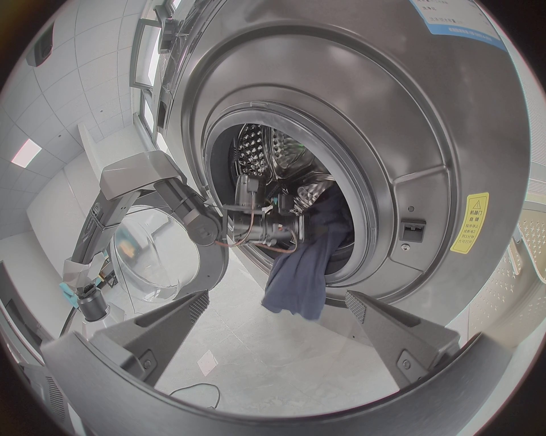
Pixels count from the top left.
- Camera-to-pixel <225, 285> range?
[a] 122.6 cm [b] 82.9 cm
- [b] 82.9 cm
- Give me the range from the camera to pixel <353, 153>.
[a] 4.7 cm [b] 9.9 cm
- [b] 9.9 cm
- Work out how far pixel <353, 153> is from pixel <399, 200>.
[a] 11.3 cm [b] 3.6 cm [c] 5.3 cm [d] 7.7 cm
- [c] 5.3 cm
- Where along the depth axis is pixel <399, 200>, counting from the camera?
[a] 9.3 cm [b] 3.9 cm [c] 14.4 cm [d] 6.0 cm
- [a] 9.3 cm
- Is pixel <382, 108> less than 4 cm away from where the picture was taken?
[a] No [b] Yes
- [a] No
